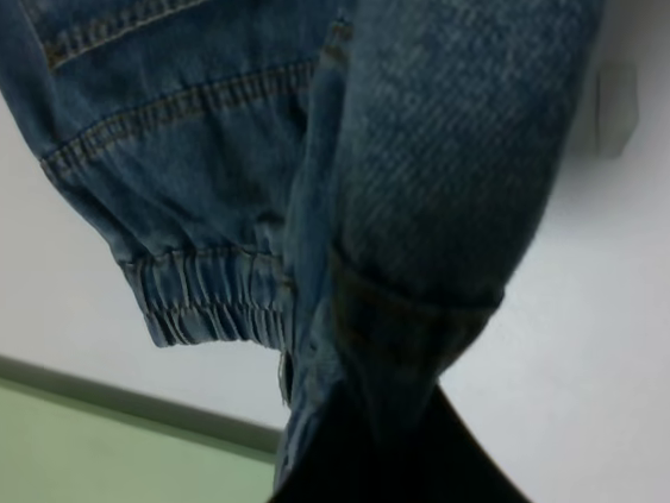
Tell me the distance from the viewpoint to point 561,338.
10.3 in.
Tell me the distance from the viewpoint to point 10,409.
14.6 in.
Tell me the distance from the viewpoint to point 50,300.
13.6 in.
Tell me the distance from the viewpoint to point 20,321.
14.1 in.
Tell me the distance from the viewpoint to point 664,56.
8.9 in.
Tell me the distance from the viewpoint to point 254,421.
12.6 in.
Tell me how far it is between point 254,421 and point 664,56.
8.5 in.
